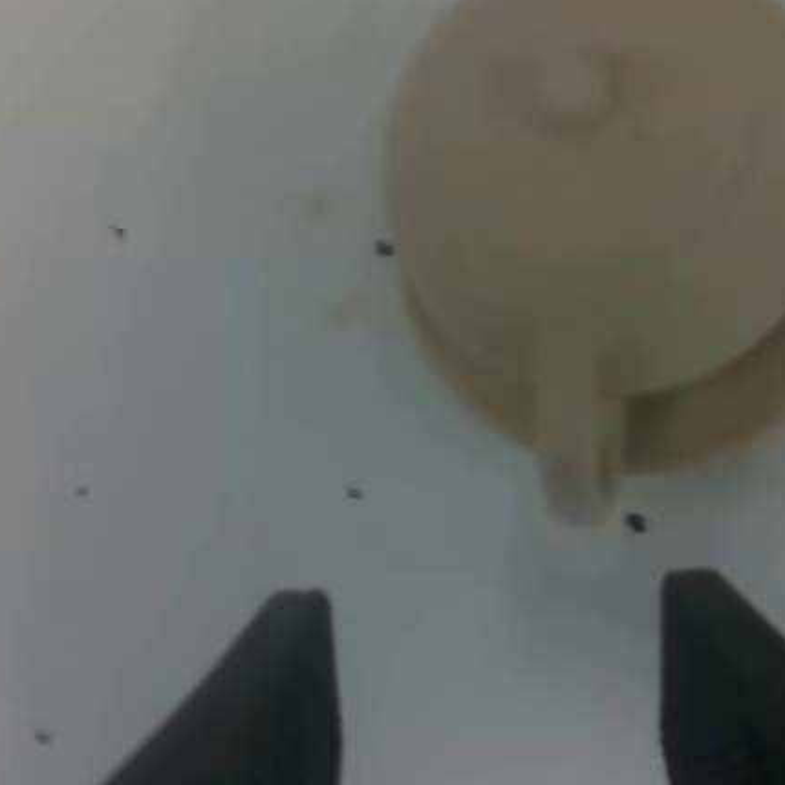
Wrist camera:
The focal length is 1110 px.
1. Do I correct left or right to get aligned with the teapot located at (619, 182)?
right
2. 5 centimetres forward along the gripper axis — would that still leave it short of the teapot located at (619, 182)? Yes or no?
yes
